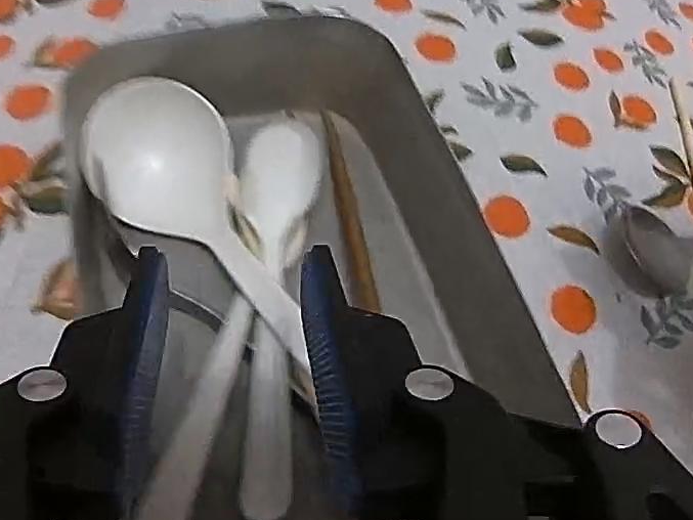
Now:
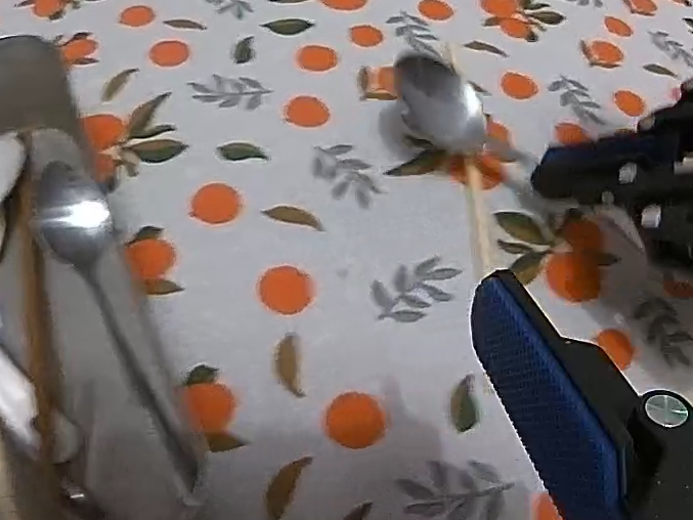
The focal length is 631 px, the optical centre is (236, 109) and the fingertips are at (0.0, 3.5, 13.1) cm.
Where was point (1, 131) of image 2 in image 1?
[270, 109]
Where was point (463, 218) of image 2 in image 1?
out of view
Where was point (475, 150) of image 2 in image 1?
out of view
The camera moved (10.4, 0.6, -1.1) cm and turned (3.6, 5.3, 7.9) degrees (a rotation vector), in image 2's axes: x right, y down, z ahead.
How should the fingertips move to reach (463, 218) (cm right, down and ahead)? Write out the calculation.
Same point in image 1: out of view, so can't triangulate
Estimated depth ≈ 24.9 cm
Right of the camera ≈ 9.5 cm
Down from the camera ≈ 4.6 cm
From the fingertips = (right, down, depth) − fingertips = (9.5, 4.6, 24.9) − (0.0, 3.5, 13.1) = (9.5, 1.1, 11.8) cm
Between the fingers? no
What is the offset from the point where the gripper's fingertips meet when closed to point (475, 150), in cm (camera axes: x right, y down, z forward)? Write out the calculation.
Same point in image 1: out of view, so can't triangulate
Estimated depth ≈ 25.2 cm
Right of the camera ≈ 10.1 cm
Down from the camera ≈ 1.8 cm
From the fingertips = (right, down, depth) − fingertips = (10.1, 1.8, 25.2) − (0.0, 3.5, 13.1) = (10.1, -1.7, 12.1) cm
Between the fingers? no
